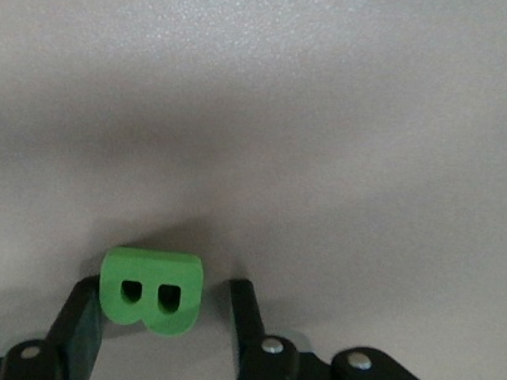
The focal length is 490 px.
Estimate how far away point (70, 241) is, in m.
0.151
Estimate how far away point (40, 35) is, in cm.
14.3
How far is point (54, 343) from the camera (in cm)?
12.0
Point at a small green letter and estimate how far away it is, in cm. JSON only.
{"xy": [148, 286], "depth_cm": 14.5}
